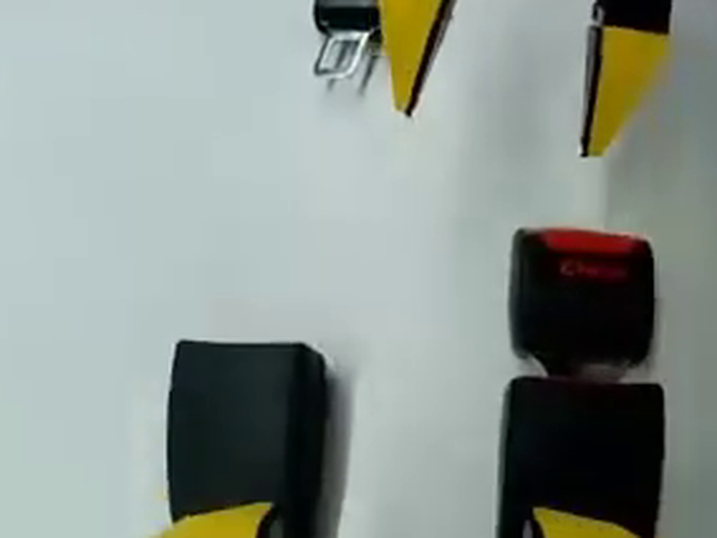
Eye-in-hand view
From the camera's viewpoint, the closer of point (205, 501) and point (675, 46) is point (205, 501).
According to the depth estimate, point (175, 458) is 0.16 m from the camera.
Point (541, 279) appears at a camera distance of 0.17 m.
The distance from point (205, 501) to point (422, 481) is 0.07 m.
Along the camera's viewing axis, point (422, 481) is 0.17 m out.
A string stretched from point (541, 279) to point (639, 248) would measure 0.04 m.
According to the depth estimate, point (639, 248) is 0.16 m from the camera.
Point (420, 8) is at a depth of 0.15 m.
